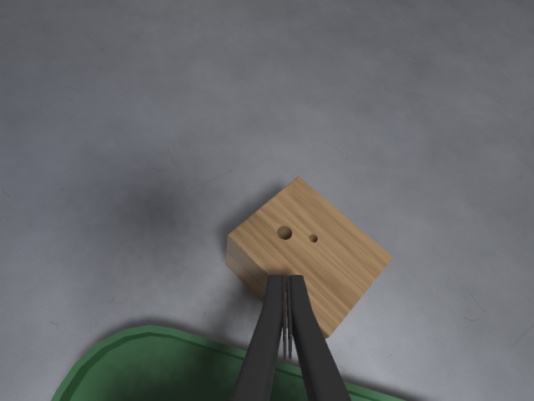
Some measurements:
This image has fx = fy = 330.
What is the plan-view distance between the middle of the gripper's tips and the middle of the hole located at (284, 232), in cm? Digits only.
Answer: 3
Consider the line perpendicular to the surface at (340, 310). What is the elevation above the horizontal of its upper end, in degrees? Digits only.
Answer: 90
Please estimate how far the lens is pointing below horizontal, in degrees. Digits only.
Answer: 59
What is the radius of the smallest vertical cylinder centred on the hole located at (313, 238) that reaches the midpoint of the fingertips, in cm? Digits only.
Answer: 3
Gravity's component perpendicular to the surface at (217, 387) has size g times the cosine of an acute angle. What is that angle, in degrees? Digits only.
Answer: 0
